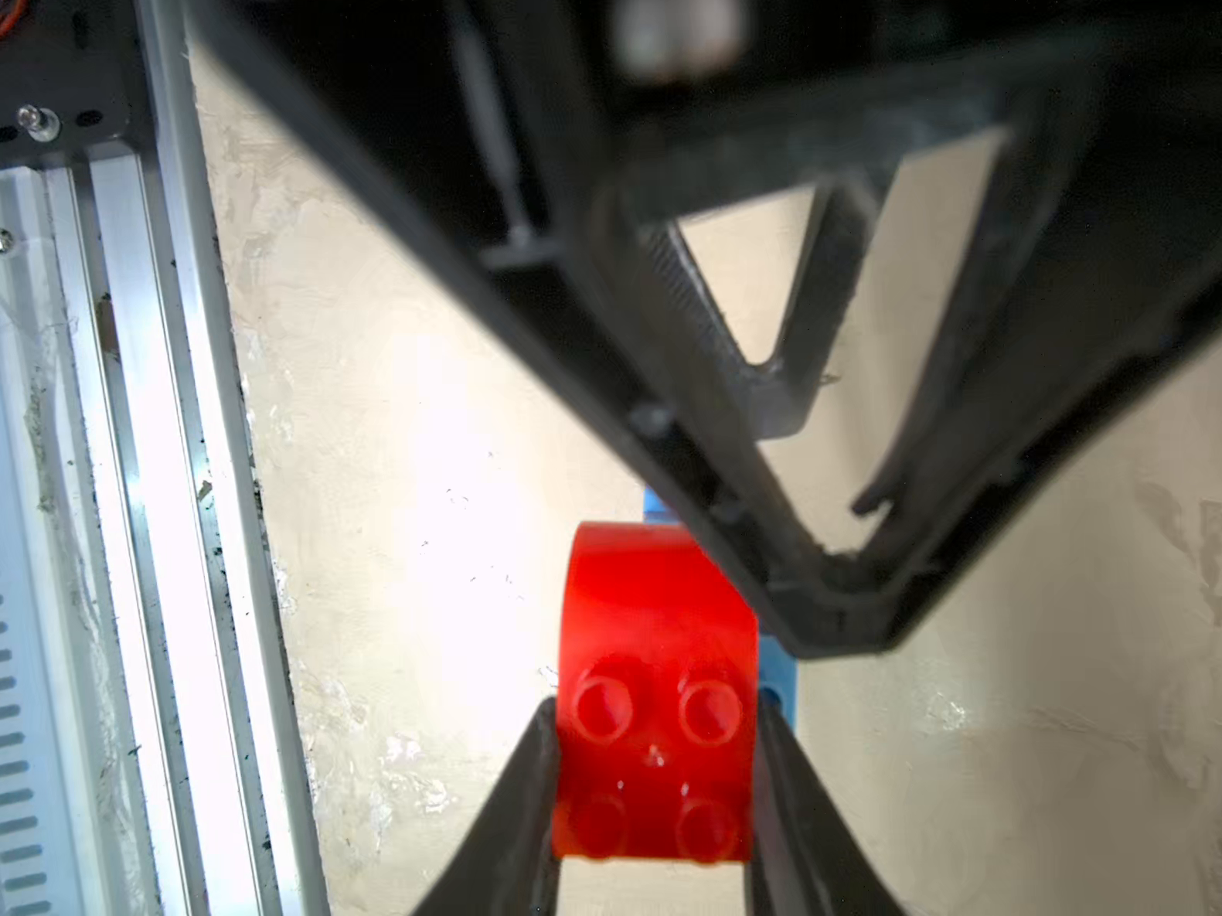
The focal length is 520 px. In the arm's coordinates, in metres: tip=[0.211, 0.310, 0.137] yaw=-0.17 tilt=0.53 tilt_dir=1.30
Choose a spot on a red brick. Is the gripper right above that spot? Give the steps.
Red brick: at (646, 614)
Going straight down, the gripper lands at: (659, 745)
Offset right in the image ≈ -0.003 m
Offset up in the image ≈ 0.026 m
Image right, in the arm's axes = (cos(yaw), sin(yaw)) = (cos(-0.17), sin(-0.17)) = (0.986, -0.169)
Image up, in the arm's axes = (-sin(yaw), cos(yaw)) = (0.169, 0.986)
Move = offset right × image right + offset up × image up = -0.003 × (0.986, -0.169) + 0.026 × (0.169, 0.986) = (0.001, 0.026) m
Target = tip + move = (0.211, 0.310) + (0.001, 0.026) = (0.212, 0.336) m
Length of the move = √(0.001² + 0.026²) = 0.026 m
Lined up (within 0.02 m)? 0.026 ≥ 0.02, so no
